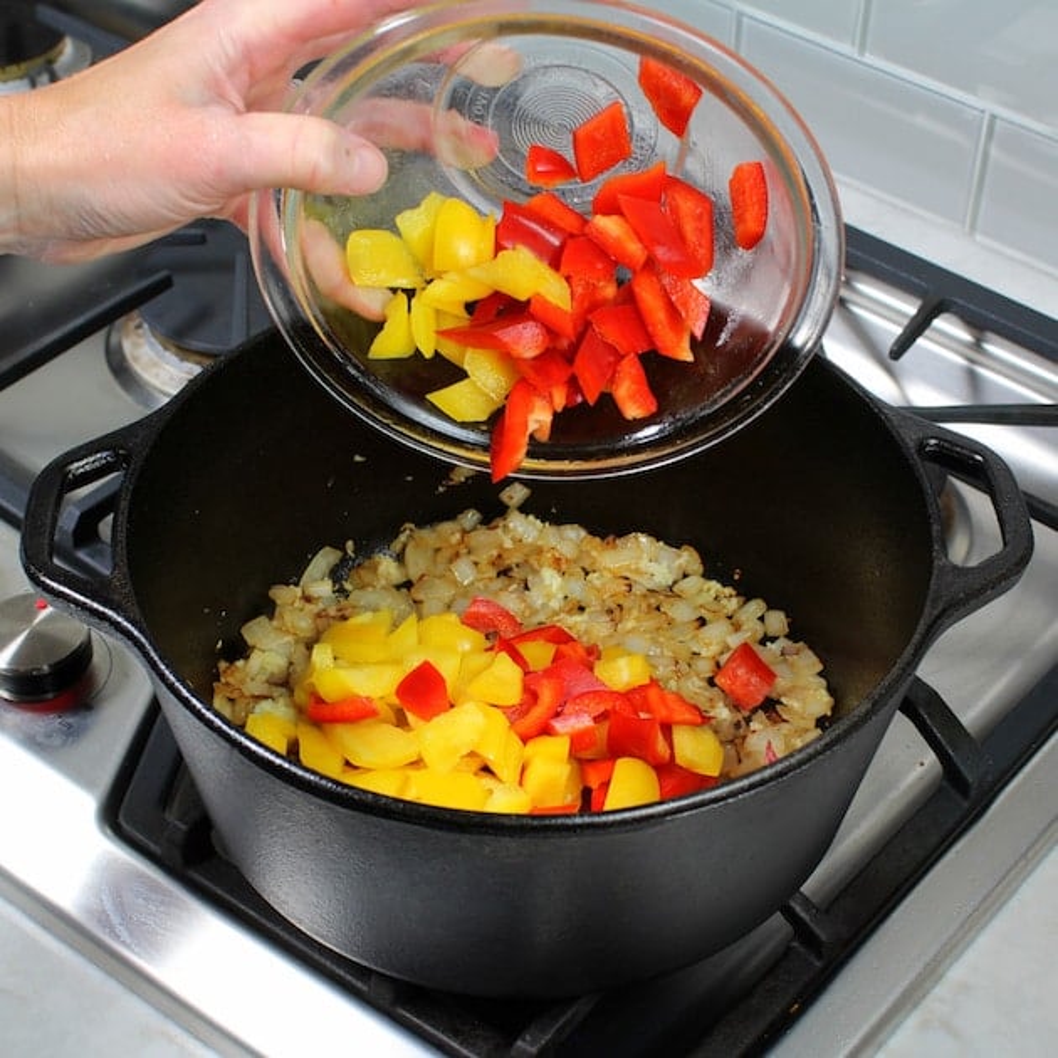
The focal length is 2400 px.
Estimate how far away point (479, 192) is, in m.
0.79
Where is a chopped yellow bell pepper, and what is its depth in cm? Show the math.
Position in the image: (373, 743)
Endpoints: (324, 736), (417, 751)
Span in pixels = √((417 - 324)² + (751 - 736)²) = 94 px
Actual span ≈ 3.2 cm
Depth = focal length × actual span / span in pixels = 2400 × 3.2 / 94 = 81.7 cm
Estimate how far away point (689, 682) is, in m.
0.89
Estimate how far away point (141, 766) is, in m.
0.82
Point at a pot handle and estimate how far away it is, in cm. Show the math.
Position in the image: (47, 526)
Endpoints: (83, 617), (86, 442)
Span in pixels = √((86 - 83)² + (617 - 442)²) = 175 px
Actual span ≈ 5.4 cm
Depth = focal length × actual span / span in pixels = 2400 × 5.4 / 175 = 74.1 cm
